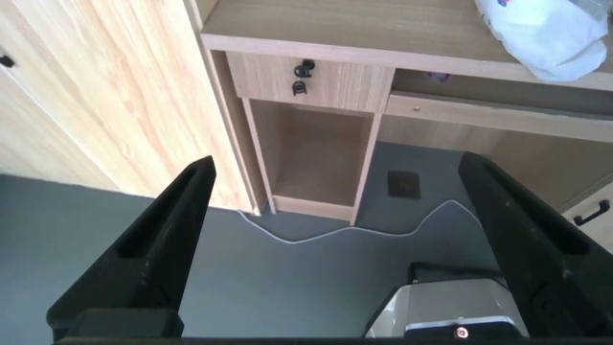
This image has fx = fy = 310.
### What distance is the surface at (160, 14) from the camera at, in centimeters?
48.5 cm.

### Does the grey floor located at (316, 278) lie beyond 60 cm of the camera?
Yes.

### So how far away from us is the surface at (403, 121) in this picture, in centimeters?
113.4 cm.

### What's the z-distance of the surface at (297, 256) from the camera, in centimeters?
101.4 cm.

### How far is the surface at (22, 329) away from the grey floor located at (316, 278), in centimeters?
84.8 cm.

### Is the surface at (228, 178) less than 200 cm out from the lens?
Yes.

